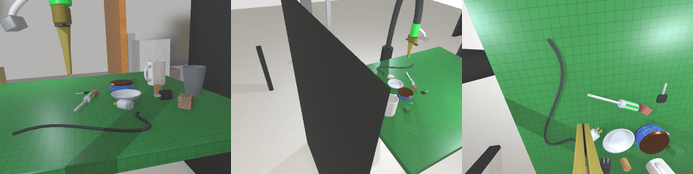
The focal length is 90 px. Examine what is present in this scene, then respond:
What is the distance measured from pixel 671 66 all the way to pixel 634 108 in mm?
133

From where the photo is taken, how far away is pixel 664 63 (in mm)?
213

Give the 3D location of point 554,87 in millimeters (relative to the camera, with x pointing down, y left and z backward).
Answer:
(0, 55, -217)

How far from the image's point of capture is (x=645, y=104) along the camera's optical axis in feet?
0.813

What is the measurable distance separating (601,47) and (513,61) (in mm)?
189

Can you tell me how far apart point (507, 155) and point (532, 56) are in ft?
5.142

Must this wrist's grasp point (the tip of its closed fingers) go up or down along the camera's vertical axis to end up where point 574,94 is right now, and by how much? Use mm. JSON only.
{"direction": "up", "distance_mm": 34}

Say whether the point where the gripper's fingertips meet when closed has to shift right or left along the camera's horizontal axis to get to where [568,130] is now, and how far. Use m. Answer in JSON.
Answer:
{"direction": "left", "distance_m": 0.034}

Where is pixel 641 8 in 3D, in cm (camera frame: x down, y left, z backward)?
(-15.0, -12.2, -17.4)

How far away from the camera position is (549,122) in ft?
0.822

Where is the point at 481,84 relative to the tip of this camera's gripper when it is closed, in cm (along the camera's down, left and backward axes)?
(-8.0, 90.1, -72.0)

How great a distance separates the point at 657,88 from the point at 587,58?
0.198 meters

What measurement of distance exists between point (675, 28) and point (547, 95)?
31.4cm

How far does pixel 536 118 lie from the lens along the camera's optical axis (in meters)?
0.243

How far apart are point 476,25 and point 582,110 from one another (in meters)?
0.278

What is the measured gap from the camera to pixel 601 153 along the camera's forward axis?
0.303 meters

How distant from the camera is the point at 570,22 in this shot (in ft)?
0.575

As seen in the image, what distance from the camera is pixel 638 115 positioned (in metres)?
0.260

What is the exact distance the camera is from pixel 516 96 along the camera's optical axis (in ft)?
0.720

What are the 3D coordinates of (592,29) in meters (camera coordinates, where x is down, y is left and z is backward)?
(-0.114, -0.029, -0.182)

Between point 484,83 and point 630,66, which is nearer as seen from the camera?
point 630,66

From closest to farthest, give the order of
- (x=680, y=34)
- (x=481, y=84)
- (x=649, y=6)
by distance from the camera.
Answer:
1. (x=649, y=6)
2. (x=680, y=34)
3. (x=481, y=84)

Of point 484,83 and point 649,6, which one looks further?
point 484,83

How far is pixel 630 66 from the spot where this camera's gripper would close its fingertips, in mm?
177

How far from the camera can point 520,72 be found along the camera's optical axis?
201 mm

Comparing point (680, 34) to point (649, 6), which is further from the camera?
point (680, 34)

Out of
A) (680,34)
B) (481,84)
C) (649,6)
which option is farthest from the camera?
(481,84)
